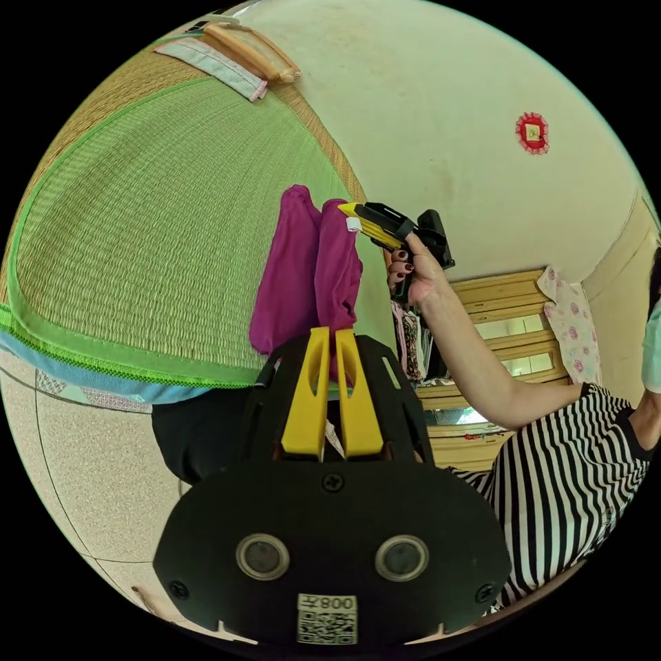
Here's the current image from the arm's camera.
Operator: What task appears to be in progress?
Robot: Handling or folding a purple cloth item.
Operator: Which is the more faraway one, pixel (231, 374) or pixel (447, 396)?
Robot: Pixel (447, 396).
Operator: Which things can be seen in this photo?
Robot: In view are a purple cloth item, a green woven mat, two black and yellow grippers, a person in a striped shirt, wooden furniture partly draped with floral fabric, and a red-framed wall decoration.
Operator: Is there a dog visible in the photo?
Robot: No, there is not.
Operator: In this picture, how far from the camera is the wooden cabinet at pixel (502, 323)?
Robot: Around 6.1 feet.
